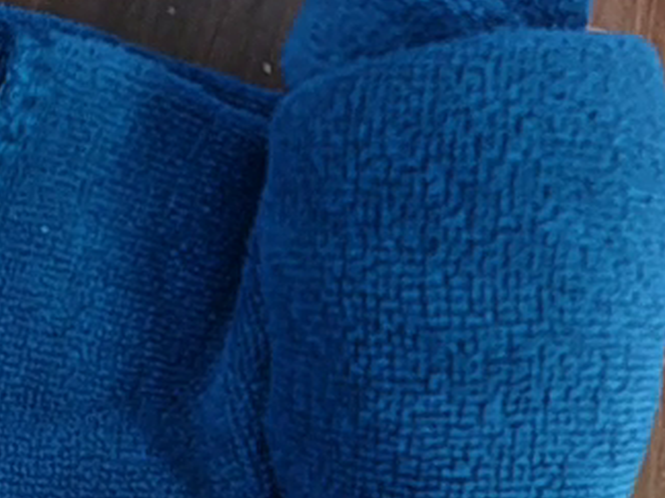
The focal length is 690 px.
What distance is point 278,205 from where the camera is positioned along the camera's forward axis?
0.247ft

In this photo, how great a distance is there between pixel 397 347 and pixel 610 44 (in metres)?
0.038

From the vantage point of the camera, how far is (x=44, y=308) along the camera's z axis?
9.0 centimetres

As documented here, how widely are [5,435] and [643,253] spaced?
3.23 inches

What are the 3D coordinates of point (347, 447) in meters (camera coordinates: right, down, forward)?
(0.001, 0.020, 0.069)

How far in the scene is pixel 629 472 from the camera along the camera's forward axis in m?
0.067

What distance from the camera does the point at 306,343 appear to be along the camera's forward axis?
0.072m

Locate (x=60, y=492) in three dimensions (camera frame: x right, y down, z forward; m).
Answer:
(-0.037, 0.032, 0.083)

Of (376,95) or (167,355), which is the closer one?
(376,95)

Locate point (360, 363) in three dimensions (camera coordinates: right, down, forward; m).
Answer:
(0.003, 0.011, 0.068)

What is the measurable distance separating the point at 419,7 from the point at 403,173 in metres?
0.021

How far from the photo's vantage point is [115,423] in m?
0.091

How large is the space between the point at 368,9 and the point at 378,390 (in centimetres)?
4.2

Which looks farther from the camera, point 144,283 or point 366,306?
point 144,283

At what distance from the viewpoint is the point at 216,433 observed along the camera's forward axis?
0.097m

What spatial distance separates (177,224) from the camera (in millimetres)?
101

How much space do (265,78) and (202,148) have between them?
0.021 metres

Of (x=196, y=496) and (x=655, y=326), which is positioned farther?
(x=196, y=496)

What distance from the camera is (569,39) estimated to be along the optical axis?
0.211ft

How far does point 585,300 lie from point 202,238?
0.059m

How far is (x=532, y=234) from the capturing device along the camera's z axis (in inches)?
2.48
